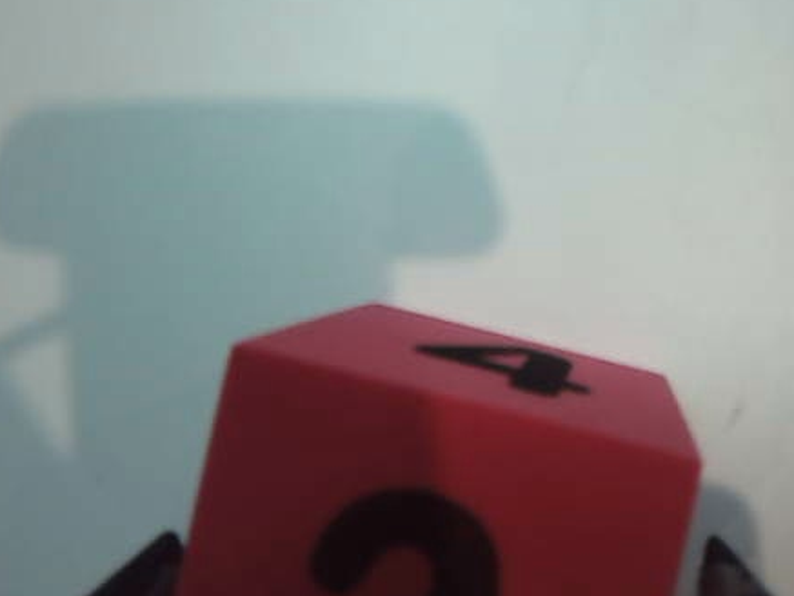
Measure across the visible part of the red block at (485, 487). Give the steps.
Real size ≈ 5.1 cm
Edge pixels: (200, 487), (694, 487)
Apparent size = 694 − 200 = 494 px
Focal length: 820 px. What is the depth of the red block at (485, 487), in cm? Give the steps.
Distance from the camera = focal length × real size / apparent size = 820 × 5.1 / 494 = 8.5 cm
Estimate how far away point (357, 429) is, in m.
0.085
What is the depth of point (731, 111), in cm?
13.1
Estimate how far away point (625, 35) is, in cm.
13.3
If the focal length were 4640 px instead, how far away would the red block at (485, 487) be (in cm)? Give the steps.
Distance from the camera = focal length × real size / apparent size = 4640 × 5.1 / 494 = 47.9 cm
